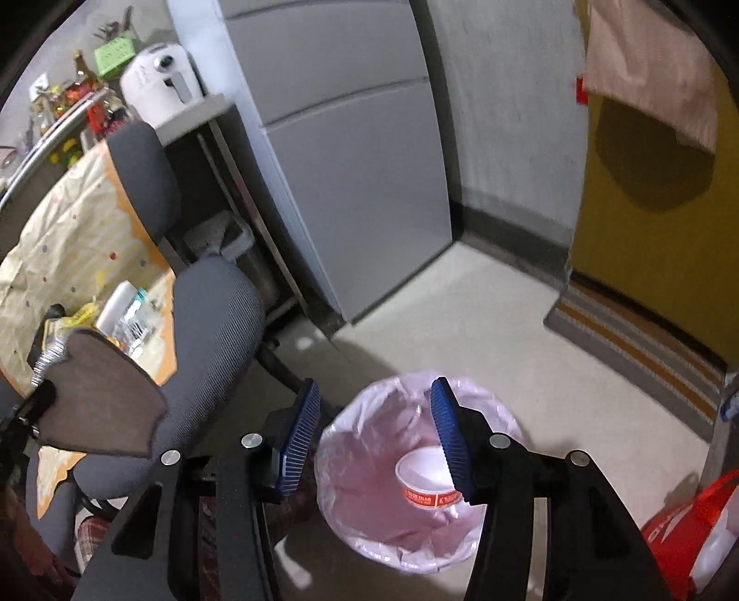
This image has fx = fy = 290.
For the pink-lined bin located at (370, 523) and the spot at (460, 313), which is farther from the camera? The spot at (460, 313)
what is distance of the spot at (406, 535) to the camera 31.5 centimetres
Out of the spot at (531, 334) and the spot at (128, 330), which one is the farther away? The spot at (531, 334)
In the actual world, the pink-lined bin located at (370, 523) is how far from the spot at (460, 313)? 62.6 centimetres
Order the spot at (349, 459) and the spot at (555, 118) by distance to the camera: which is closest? The spot at (349, 459)
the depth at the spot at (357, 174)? 61.5 centimetres
